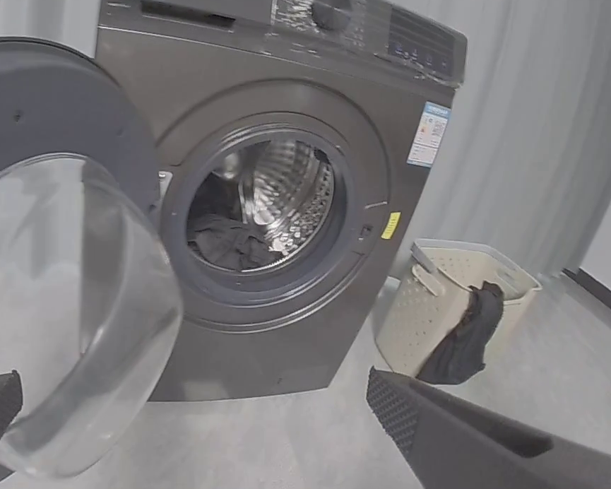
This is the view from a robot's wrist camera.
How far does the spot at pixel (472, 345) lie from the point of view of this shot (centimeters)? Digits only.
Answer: 90.7
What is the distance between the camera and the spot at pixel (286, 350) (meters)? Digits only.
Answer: 0.781
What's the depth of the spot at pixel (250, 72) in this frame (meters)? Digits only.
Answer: 0.448
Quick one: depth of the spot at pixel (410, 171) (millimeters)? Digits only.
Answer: 668
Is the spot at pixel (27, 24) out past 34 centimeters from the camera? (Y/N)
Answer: Y.
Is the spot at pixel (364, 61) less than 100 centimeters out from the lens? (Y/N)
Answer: Y.
